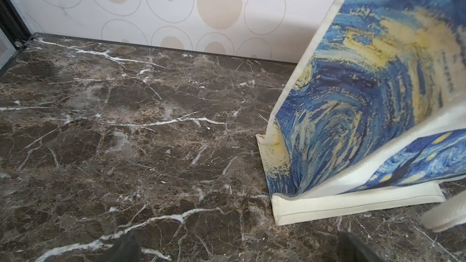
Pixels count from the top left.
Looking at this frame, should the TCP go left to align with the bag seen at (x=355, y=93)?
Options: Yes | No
No
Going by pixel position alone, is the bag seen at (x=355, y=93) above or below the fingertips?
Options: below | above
above
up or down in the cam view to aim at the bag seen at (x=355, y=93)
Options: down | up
up
